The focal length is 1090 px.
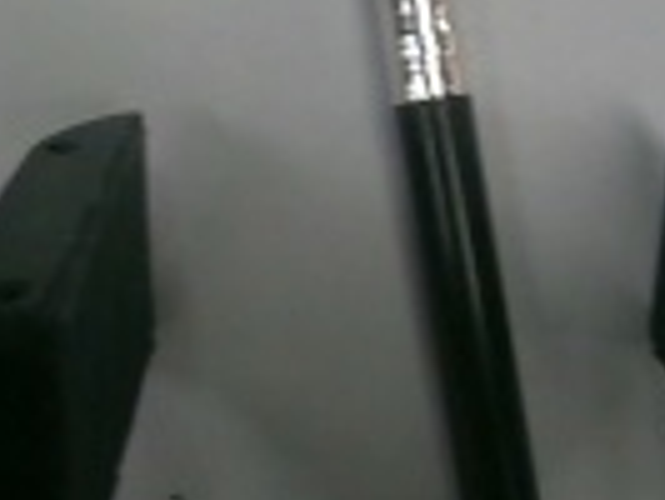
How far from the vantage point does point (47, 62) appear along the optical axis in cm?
10.8

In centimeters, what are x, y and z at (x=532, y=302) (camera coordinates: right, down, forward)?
(2.0, 0.5, 11.0)

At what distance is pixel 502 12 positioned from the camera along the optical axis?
0.108m

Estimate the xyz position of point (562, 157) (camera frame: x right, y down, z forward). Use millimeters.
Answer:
(23, -9, 109)

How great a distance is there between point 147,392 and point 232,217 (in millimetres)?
19

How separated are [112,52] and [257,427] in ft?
0.132

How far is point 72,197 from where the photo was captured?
7.7cm

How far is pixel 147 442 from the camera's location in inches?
4.34

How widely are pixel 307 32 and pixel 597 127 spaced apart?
3.1 cm

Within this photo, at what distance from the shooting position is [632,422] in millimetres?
111

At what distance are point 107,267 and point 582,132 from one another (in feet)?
0.176

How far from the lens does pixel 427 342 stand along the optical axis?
0.110 m

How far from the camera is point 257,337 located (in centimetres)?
11.0

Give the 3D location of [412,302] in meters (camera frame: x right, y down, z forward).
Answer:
(0.008, 0.005, 0.110)

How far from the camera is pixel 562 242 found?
110 millimetres

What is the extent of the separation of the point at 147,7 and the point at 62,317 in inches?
2.00

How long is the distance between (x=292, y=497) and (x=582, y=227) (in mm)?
40

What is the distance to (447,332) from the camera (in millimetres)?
108
